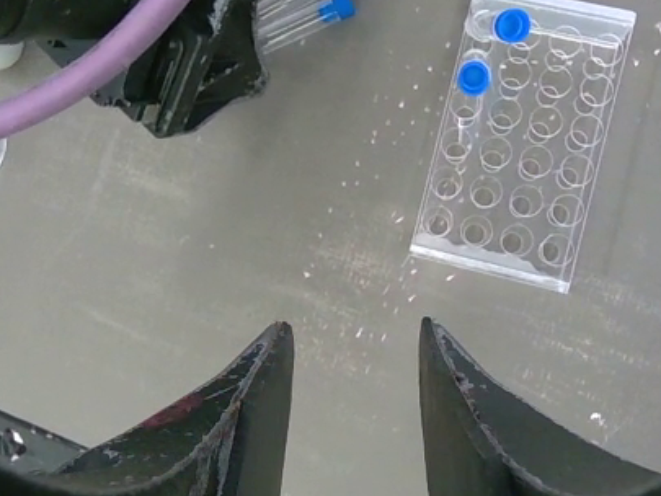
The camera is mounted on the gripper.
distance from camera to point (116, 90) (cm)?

Maybe 25 centimetres.

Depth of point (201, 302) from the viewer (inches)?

Roughly 14 inches from the viewpoint.

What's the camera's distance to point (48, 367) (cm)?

Close to 37 centimetres.

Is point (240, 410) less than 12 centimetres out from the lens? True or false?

True.

